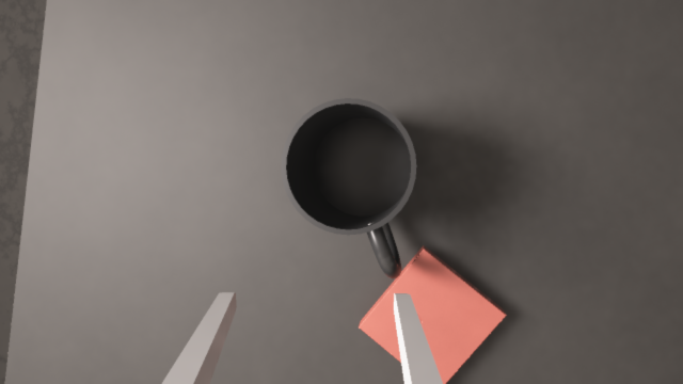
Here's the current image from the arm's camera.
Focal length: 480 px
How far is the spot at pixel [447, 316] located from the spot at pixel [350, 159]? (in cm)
approx. 13.1 centimeters
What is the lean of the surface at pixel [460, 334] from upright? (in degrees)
approx. 90 degrees
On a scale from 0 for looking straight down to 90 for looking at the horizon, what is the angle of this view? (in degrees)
approx. 9 degrees
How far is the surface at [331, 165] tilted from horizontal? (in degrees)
approx. 0 degrees
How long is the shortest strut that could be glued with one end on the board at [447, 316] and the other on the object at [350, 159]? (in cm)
approx. 1.5 centimeters
